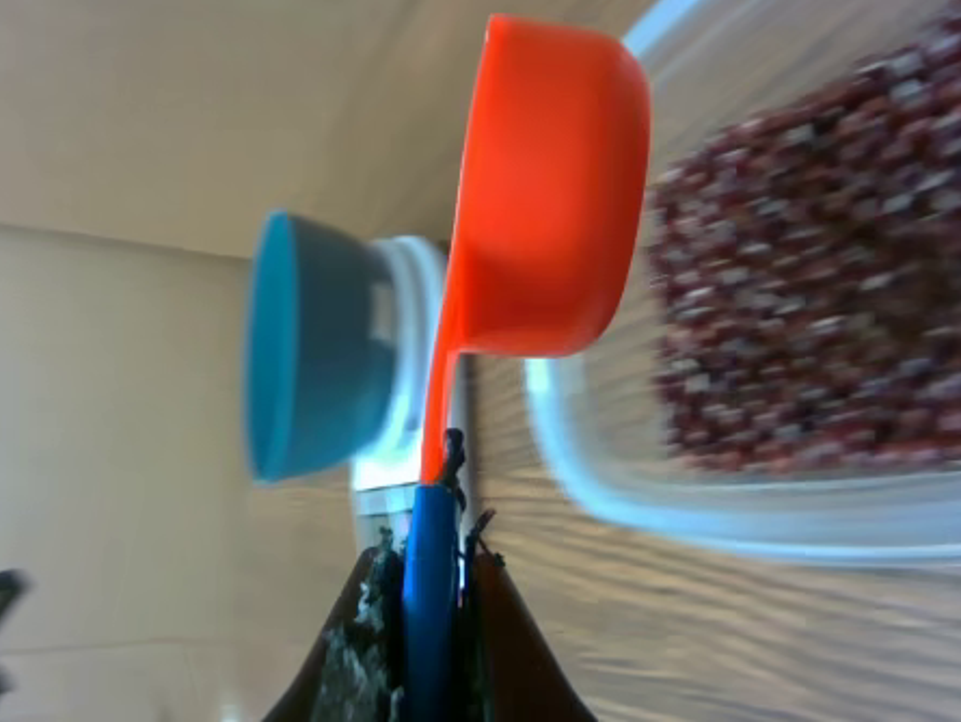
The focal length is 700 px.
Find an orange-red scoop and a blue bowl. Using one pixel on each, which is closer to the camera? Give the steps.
Orange-red scoop: pixel (553, 171), depth ≈ 11.0 cm
Blue bowl: pixel (318, 383), depth ≈ 36.6 cm
Compare the depths: 11.0 < 36.6
Answer: orange-red scoop
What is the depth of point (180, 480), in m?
1.124
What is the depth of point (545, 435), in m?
0.189
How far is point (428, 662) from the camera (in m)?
0.067
